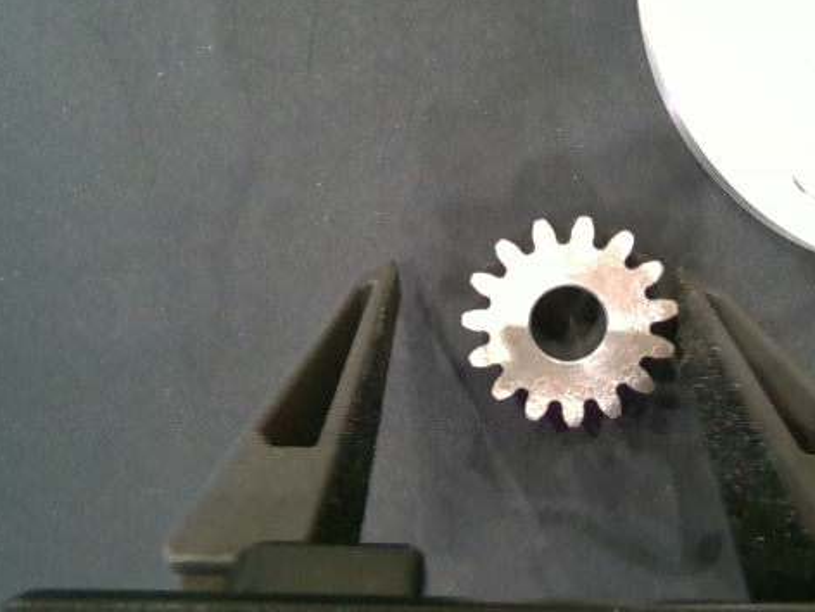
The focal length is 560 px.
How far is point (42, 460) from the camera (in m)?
0.15
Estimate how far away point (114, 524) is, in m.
0.16
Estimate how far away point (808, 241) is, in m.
0.12
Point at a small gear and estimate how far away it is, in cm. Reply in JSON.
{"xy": [568, 317], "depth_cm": 13.4}
